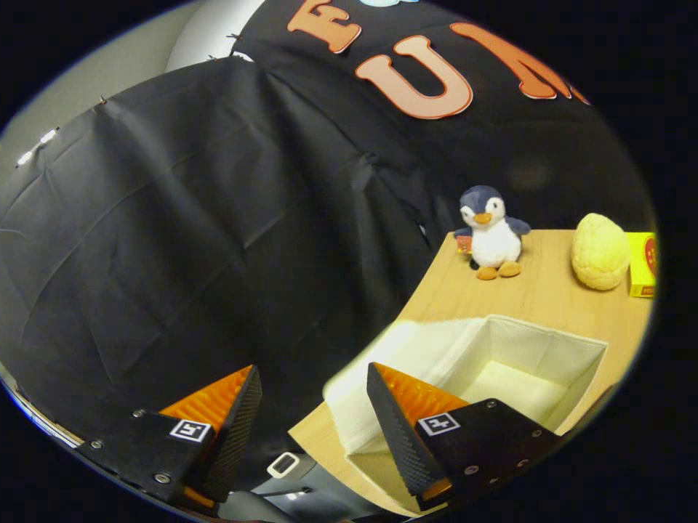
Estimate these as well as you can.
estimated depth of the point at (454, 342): 11.0 in
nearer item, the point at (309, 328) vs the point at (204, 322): the point at (204, 322)
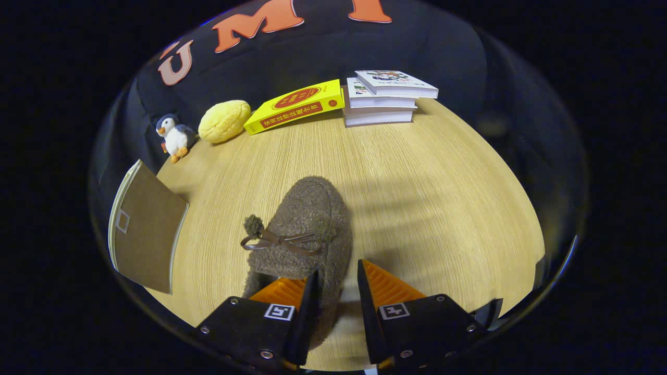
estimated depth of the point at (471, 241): 6.4 in
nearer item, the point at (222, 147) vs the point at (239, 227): the point at (239, 227)
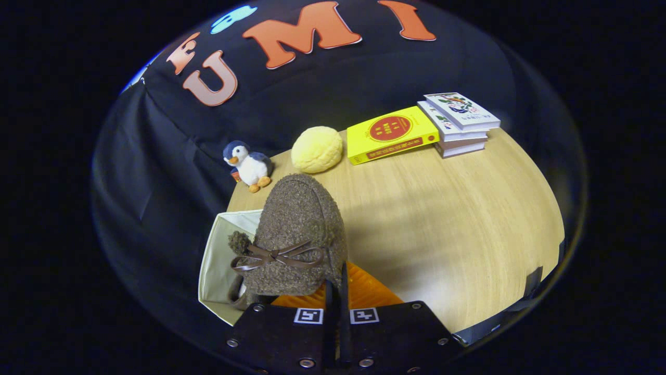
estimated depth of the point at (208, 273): 10.0 in
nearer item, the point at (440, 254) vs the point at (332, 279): the point at (332, 279)
